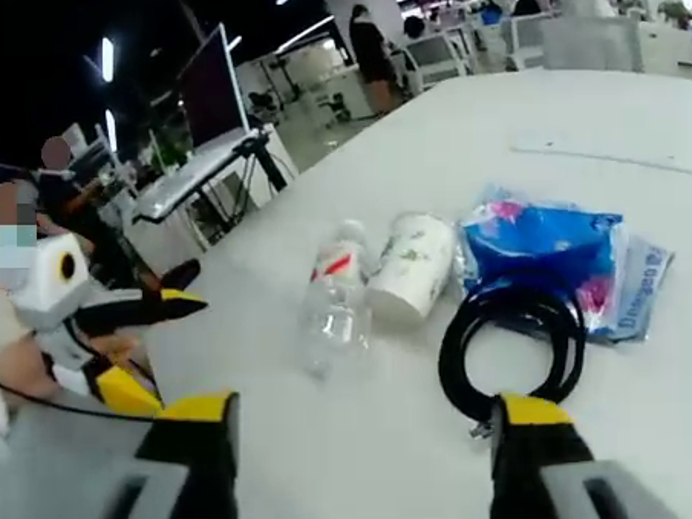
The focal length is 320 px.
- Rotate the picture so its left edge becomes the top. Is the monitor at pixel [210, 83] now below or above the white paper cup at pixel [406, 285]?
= above
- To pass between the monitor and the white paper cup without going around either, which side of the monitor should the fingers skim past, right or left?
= right
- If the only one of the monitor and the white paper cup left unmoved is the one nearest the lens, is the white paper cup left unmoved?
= yes
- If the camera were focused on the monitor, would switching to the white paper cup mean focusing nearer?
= yes
